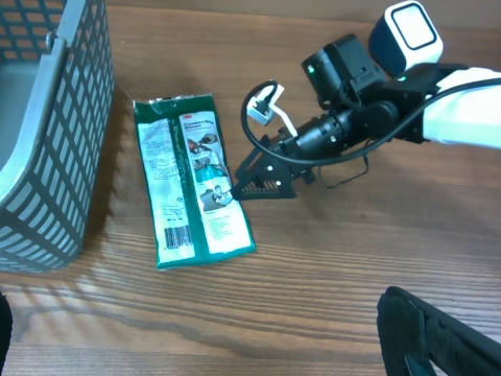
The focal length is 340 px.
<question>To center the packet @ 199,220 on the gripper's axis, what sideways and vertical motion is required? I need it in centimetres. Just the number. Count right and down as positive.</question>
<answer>-0.4, 18.1</answer>
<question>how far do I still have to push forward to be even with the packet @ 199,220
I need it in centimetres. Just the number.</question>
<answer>34.3</answer>
